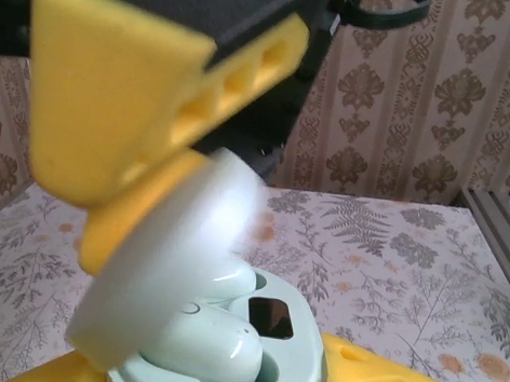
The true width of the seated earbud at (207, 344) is 0.6 inches.
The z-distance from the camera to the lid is 2.5 inches.
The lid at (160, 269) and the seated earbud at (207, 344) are 0.6 inches apart.
